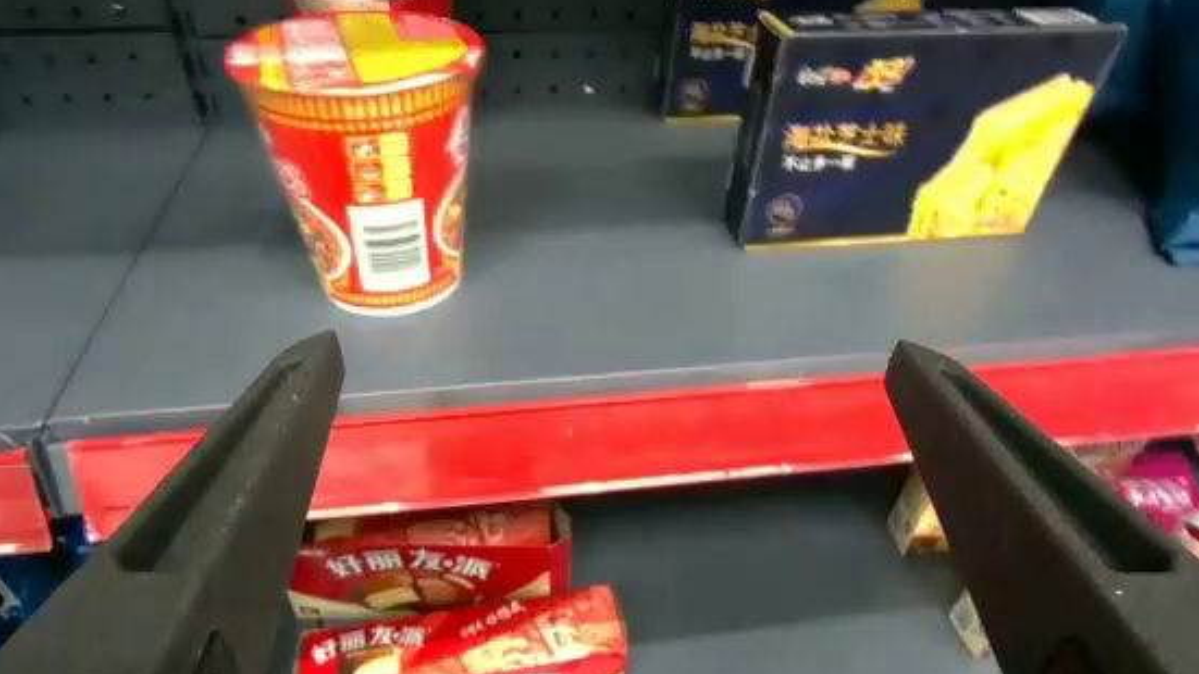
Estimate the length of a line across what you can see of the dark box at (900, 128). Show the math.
True size ≈ 16.3 cm
Endpoints: (741, 131), (1076, 126)
Apparent size = √((1076 − 741)² + (131 − 126)²) = 335 px
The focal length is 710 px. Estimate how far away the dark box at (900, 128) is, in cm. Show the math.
Distance from the camera = focal length × true size ÷ apparent size = 710 × 16.3 ÷ 335 = 34.5 cm
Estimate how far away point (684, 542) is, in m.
0.706
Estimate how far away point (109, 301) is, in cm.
32.4
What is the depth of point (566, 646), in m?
0.517
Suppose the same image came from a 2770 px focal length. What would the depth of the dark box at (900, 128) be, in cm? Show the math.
Distance from the camera = focal length × true size ÷ apparent size = 2770 × 16.3 ÷ 335 = 134.8 cm
